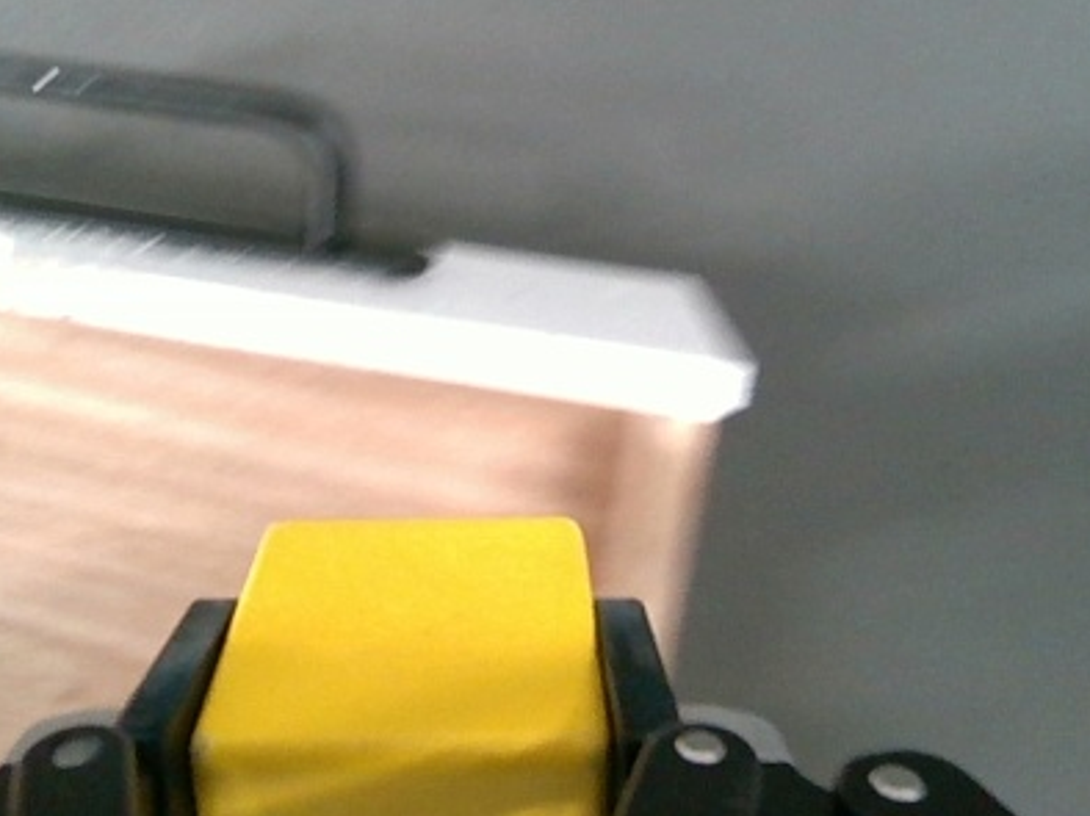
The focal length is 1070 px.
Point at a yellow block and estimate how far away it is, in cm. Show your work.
Pixel: (405, 737)
Edge pixels: (195, 735), (607, 735)
Apparent size = 607 − 195 = 412 px
Actual size ≈ 4.7 cm
Distance from the camera = focal length × actual size ÷ apparent size = 1070 × 4.7 ÷ 412 = 12.2 cm
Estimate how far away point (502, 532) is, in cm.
15.7
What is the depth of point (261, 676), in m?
0.129
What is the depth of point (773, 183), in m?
0.364
